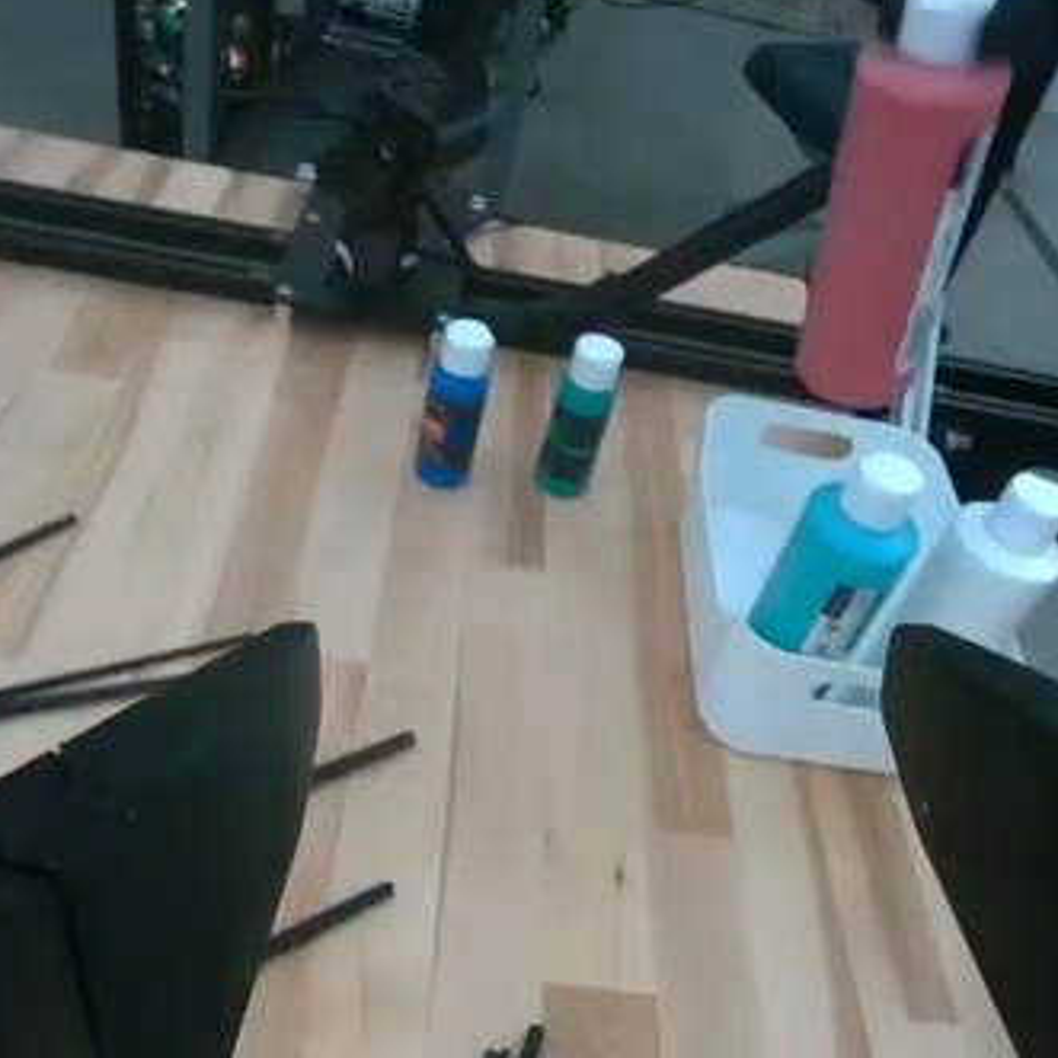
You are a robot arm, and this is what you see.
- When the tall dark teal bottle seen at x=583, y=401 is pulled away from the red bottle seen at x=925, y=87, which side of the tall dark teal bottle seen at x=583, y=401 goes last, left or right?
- Right
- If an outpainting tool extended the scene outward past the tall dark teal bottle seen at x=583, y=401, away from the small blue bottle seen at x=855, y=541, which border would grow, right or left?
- Left
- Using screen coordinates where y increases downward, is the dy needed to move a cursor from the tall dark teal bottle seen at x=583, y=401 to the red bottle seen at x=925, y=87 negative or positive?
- Negative
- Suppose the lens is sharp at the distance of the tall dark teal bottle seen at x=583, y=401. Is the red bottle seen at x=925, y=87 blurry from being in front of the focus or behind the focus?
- In front of the focus
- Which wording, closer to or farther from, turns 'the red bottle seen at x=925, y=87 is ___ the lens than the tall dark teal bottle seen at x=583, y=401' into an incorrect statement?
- Farther from
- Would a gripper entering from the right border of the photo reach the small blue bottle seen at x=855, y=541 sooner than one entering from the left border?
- Yes
